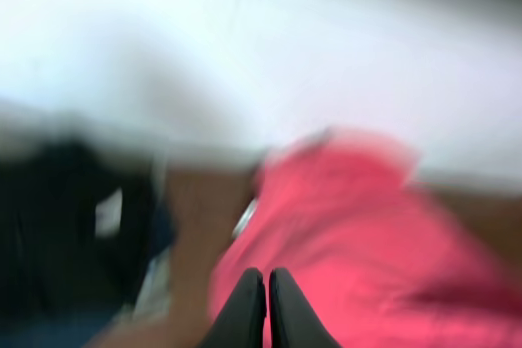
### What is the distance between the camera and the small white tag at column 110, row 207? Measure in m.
Estimated at 0.393 m.

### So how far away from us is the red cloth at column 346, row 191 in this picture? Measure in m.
The red cloth at column 346, row 191 sits about 0.564 m away.

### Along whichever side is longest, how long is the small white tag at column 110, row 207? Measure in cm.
around 4.8 cm

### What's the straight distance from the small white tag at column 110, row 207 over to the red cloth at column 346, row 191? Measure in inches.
Just about 14.6 in.

